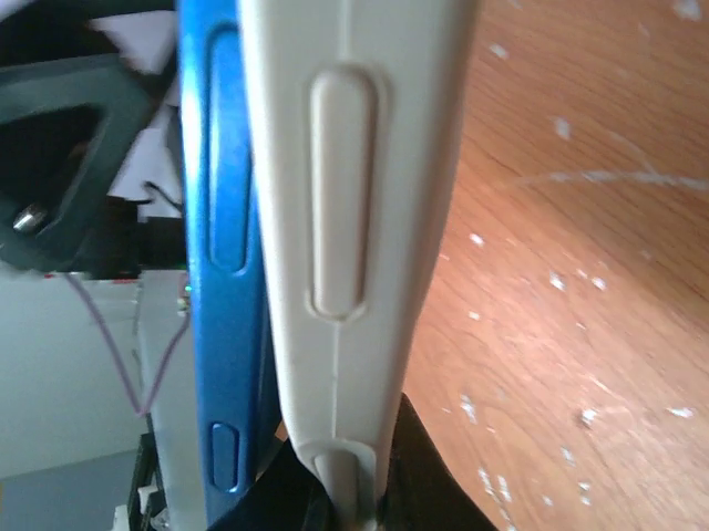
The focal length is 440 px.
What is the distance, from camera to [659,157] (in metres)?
0.133

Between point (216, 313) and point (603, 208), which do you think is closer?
point (216, 313)

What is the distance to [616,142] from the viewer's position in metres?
0.143

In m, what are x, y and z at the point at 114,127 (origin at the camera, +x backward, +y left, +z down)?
(-0.125, 0.070, -0.040)

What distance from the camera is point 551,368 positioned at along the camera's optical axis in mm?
162

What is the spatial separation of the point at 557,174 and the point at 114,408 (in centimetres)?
145.4

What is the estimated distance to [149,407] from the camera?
847 mm

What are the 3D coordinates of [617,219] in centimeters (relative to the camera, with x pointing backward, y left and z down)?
(-14.3, -8.8, -1.5)

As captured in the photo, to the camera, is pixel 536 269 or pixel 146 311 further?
pixel 146 311

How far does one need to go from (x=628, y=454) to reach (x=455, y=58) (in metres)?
0.153

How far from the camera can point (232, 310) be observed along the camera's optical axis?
60 mm

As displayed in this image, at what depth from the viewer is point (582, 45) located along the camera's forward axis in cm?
15.2

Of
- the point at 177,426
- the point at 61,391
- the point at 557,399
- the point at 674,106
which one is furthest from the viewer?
the point at 61,391

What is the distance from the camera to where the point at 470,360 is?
0.195 meters

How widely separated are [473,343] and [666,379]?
2.94 inches

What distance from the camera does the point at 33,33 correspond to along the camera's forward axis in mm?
170

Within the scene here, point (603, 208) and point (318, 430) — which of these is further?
point (603, 208)

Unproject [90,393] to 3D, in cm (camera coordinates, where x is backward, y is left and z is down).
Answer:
(-119.8, 73.7, 36.3)

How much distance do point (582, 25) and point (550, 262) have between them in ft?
0.279

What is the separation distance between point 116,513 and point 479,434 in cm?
103.6

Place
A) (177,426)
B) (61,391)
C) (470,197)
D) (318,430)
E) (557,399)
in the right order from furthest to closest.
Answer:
(61,391), (177,426), (470,197), (557,399), (318,430)

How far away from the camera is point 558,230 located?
160mm

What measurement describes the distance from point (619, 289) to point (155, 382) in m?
0.821
